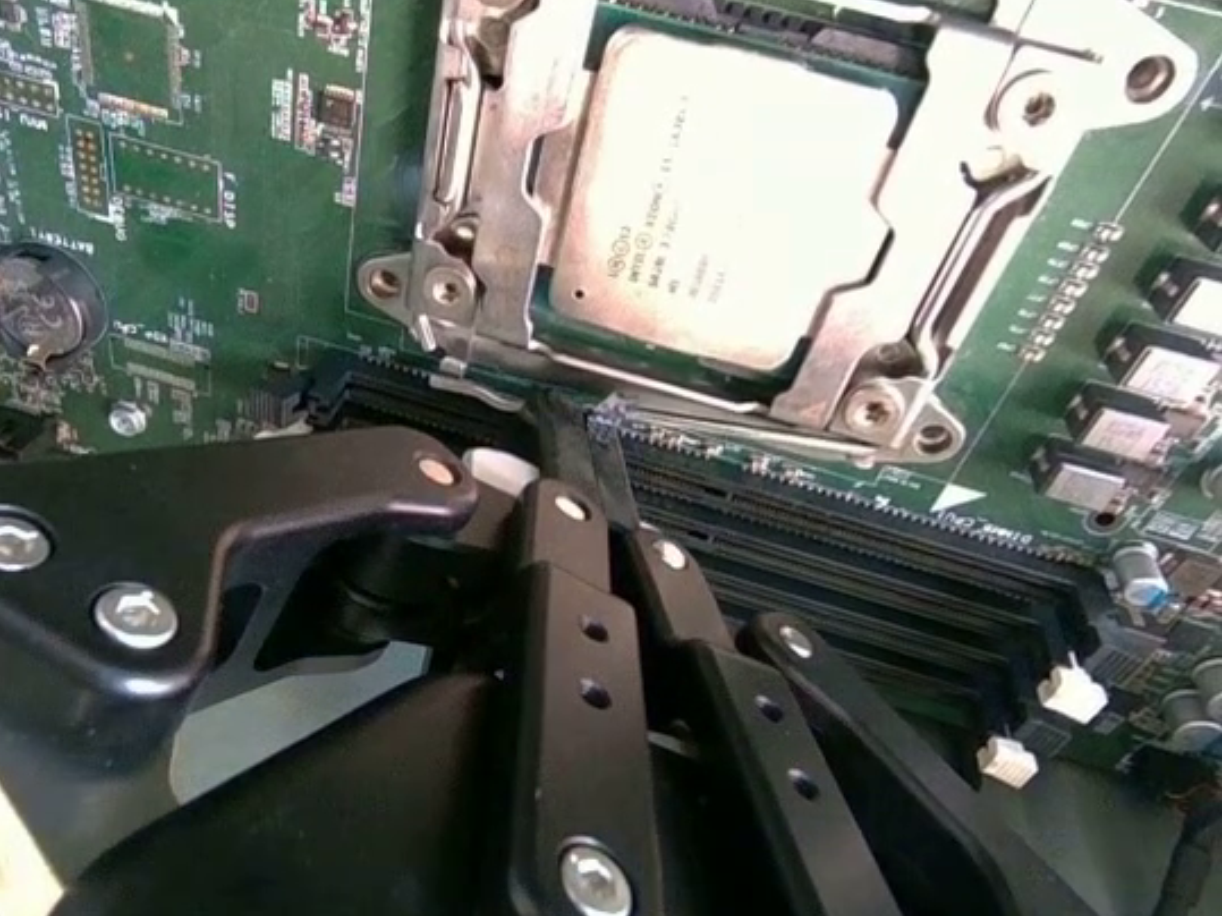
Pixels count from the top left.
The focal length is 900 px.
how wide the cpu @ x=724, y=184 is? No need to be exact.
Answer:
~4 cm
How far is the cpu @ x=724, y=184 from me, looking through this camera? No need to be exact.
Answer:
~12 cm
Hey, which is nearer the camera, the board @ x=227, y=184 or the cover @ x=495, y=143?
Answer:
The cover
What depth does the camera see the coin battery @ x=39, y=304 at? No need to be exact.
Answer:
~17 cm
